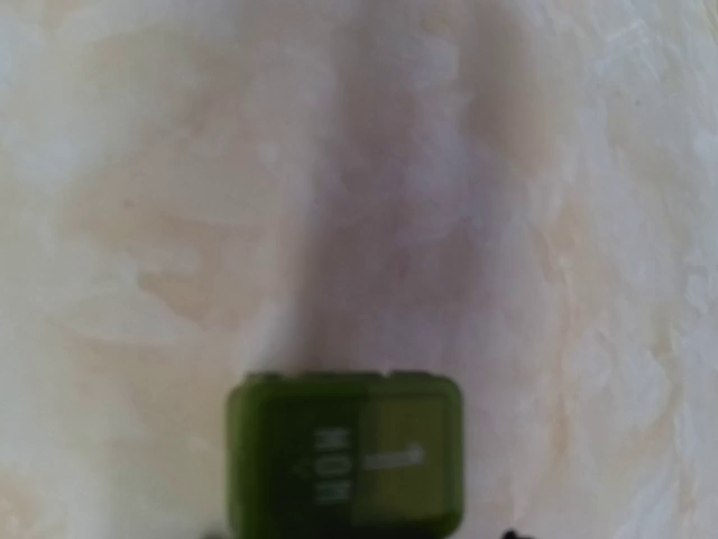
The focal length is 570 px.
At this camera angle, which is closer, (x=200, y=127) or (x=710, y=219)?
(x=200, y=127)

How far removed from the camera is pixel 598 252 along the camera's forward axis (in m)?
0.161

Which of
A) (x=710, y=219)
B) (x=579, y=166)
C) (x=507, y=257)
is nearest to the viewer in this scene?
(x=507, y=257)

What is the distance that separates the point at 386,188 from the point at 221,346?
50 mm

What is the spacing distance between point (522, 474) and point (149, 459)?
0.090 meters

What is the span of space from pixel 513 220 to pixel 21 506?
125mm

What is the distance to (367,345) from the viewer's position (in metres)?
0.118

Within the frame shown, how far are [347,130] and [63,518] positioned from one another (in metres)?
0.093

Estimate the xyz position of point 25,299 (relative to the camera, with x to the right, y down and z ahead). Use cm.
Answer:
(-5.4, 0.5, 8.7)

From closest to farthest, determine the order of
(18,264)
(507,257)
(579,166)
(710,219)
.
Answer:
(18,264) < (507,257) < (579,166) < (710,219)

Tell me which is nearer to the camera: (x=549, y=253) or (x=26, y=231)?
(x=26, y=231)

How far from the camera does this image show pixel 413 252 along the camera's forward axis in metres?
0.127

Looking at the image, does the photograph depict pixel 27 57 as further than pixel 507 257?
No

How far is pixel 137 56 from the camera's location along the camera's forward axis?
101 mm

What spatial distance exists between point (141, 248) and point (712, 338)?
0.650ft

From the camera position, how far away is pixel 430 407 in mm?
96

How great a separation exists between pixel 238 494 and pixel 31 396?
38mm

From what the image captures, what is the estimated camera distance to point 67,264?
0.298 ft

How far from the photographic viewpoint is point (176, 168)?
103 millimetres

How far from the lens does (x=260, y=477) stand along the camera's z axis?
8.2 centimetres

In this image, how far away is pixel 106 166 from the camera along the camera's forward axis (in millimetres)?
96

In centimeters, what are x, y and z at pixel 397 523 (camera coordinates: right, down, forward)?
(0.7, 4.2, 9.0)

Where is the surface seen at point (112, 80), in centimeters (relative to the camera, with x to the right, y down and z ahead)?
(-4.4, -3.5, 9.8)
